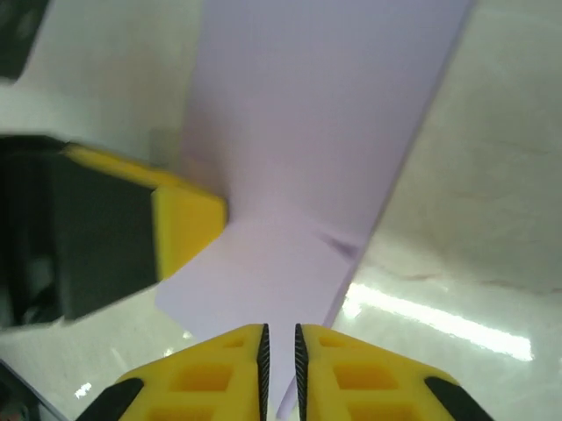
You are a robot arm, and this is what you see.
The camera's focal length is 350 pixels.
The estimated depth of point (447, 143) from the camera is 10.5 centimetres.
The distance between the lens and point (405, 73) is 10.7 centimetres.
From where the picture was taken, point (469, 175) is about 10.4 centimetres away.
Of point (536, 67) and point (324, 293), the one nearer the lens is point (536, 67).
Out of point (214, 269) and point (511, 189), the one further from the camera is point (214, 269).
